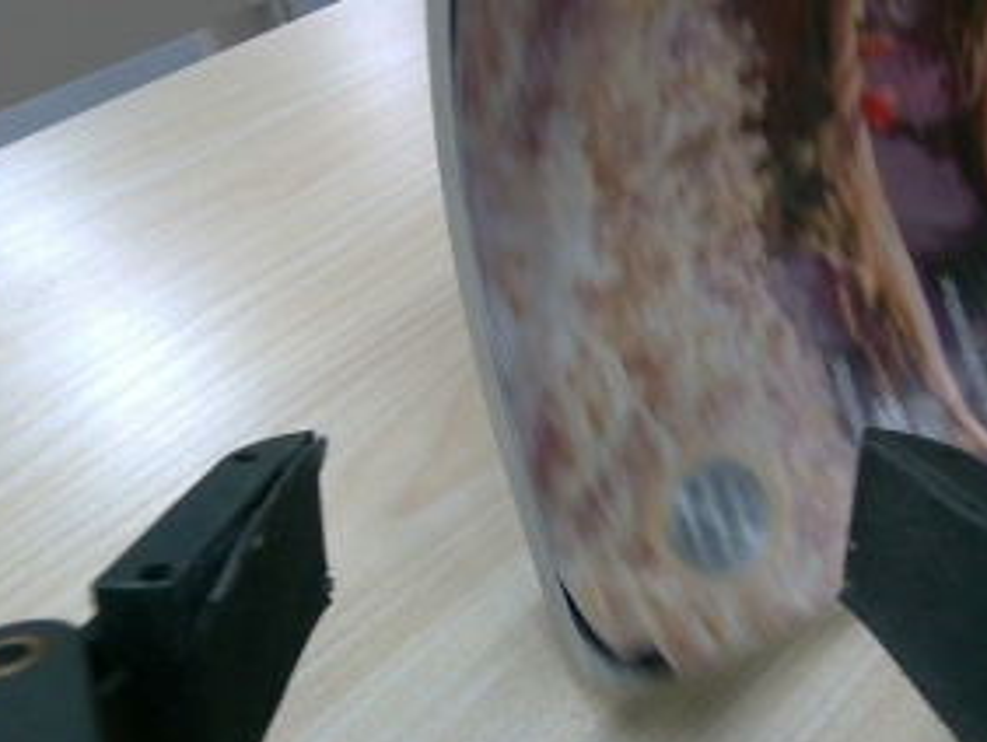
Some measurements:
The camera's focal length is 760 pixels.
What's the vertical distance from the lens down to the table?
0.154 m
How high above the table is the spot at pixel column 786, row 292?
0.046 m
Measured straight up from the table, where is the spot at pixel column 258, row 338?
0.000 m
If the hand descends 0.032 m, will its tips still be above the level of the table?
yes
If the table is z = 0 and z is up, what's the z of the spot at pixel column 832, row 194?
0.059 m
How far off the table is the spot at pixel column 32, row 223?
0.000 m
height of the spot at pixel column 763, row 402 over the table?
0.032 m
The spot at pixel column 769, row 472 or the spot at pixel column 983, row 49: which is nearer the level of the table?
the spot at pixel column 769, row 472
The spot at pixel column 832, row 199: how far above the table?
0.058 m
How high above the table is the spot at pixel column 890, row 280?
0.040 m
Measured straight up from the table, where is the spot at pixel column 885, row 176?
0.058 m
